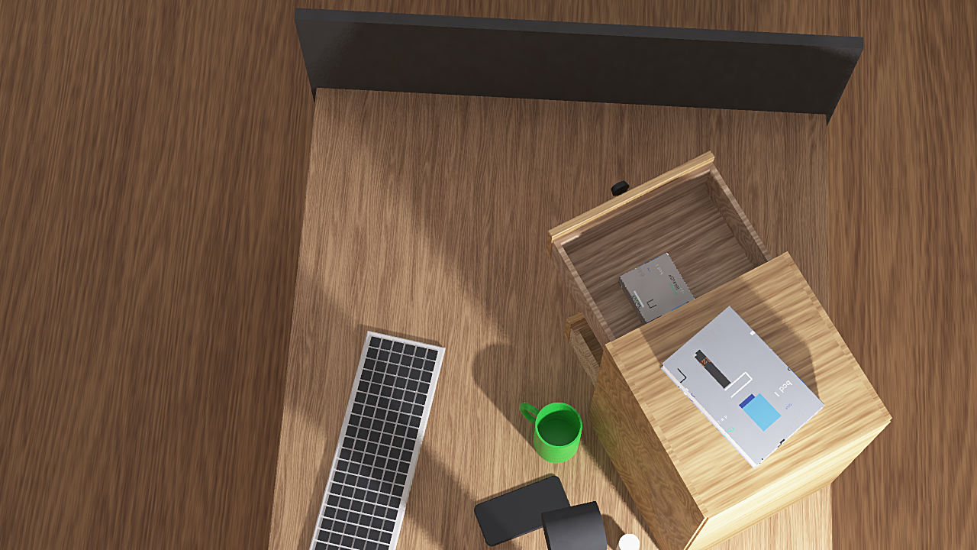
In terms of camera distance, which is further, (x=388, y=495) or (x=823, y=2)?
(x=823, y=2)

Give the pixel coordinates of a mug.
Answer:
[555,430]

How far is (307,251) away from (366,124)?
0.819ft

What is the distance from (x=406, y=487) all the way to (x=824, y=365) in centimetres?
71.0

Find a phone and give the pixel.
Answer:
(519, 510)

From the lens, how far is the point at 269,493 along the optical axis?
3142mm

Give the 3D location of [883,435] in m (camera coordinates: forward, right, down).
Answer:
(3.179, 0.794, 0.322)

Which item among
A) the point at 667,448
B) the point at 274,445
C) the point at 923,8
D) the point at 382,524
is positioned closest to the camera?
the point at 667,448

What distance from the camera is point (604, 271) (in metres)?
2.29

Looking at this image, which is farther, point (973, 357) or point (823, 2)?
point (823, 2)

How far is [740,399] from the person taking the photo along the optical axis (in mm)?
2104

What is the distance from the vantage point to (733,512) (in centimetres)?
215.1

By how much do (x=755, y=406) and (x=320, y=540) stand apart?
748mm

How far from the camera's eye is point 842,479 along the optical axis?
10.331 feet

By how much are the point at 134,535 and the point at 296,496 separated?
752 mm

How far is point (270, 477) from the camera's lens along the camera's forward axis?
3153mm

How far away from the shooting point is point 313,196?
266.5 cm

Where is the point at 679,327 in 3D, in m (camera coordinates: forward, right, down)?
(2.161, 0.261, 0.071)

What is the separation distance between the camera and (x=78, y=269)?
10.828 ft
